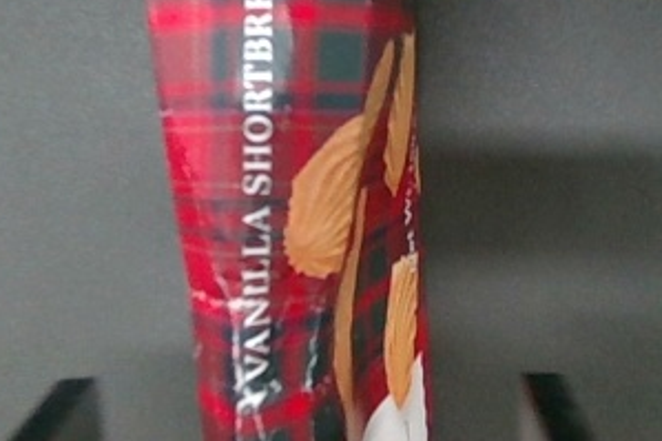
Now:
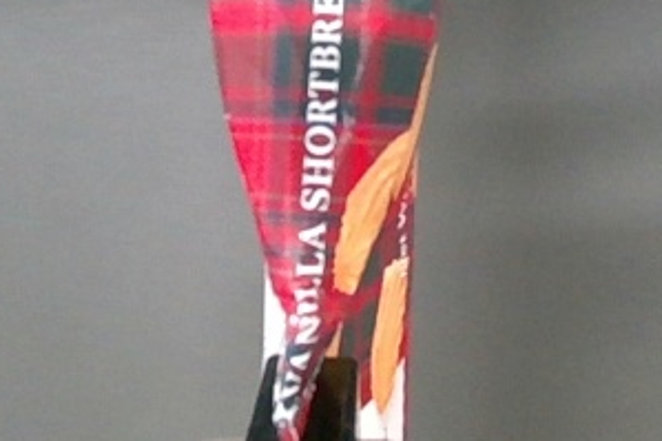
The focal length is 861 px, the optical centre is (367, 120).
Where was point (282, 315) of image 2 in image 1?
moved
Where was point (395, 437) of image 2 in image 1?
moved
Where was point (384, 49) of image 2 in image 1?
moved
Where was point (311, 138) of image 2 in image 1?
moved
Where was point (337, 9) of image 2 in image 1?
moved
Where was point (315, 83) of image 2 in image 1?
moved
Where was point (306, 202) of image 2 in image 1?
moved
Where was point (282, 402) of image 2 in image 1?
on the gripper
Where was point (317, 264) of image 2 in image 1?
moved
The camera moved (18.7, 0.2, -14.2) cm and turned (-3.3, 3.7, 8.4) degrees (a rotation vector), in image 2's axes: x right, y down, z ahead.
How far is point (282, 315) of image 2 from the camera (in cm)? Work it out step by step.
Same point in image 1: it moved, so can't triangulate
Depth by eye ≈ 14.6 cm
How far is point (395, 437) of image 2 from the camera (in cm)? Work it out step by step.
Same point in image 1: it moved, so can't triangulate
Depth by eye ≈ 15.1 cm
